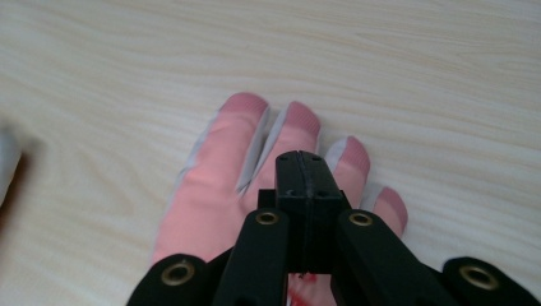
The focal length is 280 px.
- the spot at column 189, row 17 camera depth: 256 mm.
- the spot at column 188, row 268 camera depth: 57 mm.
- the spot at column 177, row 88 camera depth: 217 mm.
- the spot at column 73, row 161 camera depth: 196 mm.
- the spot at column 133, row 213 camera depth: 173 mm.
